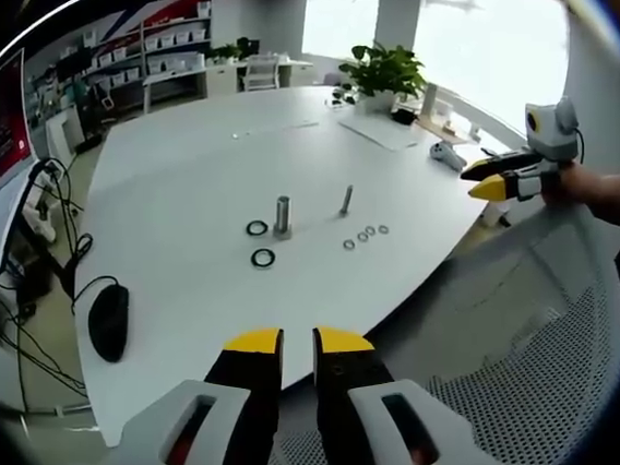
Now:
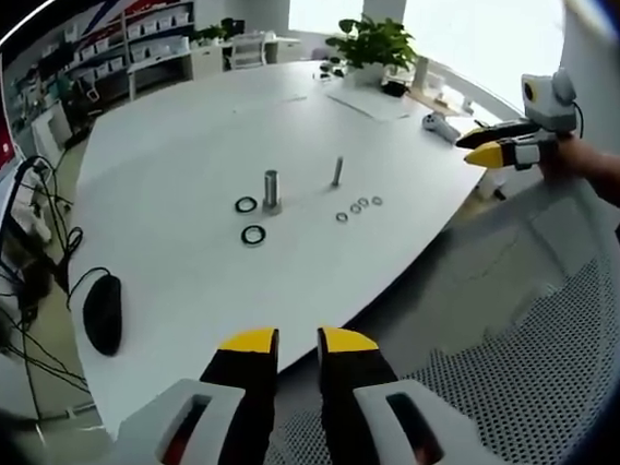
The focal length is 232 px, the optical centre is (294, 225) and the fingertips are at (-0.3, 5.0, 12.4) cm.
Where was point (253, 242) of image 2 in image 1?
[263, 264]
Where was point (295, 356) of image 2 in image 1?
[297, 376]
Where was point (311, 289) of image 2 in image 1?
[317, 313]
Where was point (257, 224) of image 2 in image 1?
[267, 247]
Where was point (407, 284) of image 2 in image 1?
[410, 311]
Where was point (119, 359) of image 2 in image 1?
[122, 365]
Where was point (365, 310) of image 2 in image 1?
[368, 334]
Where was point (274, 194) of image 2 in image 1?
[285, 220]
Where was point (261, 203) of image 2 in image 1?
[272, 227]
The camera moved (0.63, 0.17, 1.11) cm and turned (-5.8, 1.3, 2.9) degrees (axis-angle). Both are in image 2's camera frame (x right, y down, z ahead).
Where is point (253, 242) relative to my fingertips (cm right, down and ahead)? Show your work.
Match in image 1: (263, 264)
Lens distortion: small
Without the rotation = (263, 264) rotated by (5.8, -1.3, -2.9) degrees = (259, 242)
Parallax in x = 259 - 253 = 6 px, too small to triangulate
Depth: about 31.8 cm
Right of the camera = (x - centre x) * depth / focal length = (253 - 294) * 31.8 / 232 = -5.6 cm
Down from the camera = (y - centre y) * depth / focal length = (242 - 225) * 31.8 / 232 = 2.3 cm
From the fingertips = (right, down, depth) - fingertips = (-5.6, 2.3, 31.8) - (-0.3, 5.0, 12.4) = (-5.3, -2.7, 19.4) cm
Would closing now pinch that exact spot? no
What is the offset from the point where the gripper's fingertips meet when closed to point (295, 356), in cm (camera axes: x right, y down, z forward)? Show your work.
Match in image 1: (297, 376)
Lens distortion: too large to triangulate
Depth: about 22.5 cm
Right of the camera: about 0.1 cm
Down from the camera: about 14.4 cm
From the fingertips = (right, down, depth) - fingertips = (0.1, 14.4, 22.5) - (-0.3, 5.0, 12.4) = (0.4, 9.4, 10.1) cm
Would closing now pinch that exact spot? no
